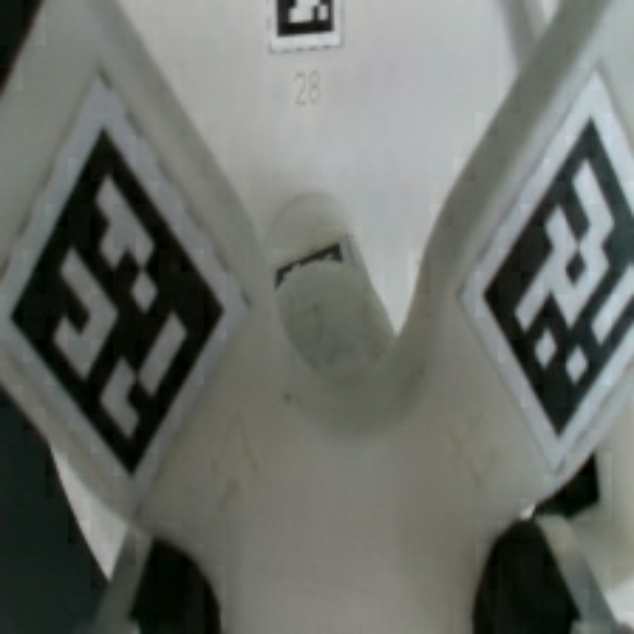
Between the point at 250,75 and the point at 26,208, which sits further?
the point at 250,75

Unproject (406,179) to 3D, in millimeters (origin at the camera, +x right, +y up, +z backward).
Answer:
(32, 28, -167)

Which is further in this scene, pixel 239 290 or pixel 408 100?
pixel 408 100

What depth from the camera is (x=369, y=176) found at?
0.548ft

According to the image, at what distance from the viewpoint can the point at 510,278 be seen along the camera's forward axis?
59mm

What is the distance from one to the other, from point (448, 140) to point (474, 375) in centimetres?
11.6

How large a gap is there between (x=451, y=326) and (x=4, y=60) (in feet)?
0.553

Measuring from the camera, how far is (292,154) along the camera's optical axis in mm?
165

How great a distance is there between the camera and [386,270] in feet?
0.552

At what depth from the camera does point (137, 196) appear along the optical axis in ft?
0.178

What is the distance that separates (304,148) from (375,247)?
0.110 feet

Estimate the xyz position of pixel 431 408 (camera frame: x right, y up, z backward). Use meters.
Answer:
(0.016, -0.008, -0.063)

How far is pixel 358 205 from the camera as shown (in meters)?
0.167

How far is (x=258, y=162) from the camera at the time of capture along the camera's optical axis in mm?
164

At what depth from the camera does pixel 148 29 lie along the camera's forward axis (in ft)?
0.510

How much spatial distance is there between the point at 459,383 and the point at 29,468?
18.9cm

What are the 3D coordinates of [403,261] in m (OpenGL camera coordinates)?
(0.031, 0.011, -0.169)

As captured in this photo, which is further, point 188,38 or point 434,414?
point 188,38

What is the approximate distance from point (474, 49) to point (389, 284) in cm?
5.7

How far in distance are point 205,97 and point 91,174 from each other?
114 mm

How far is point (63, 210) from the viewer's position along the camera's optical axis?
5.4 centimetres
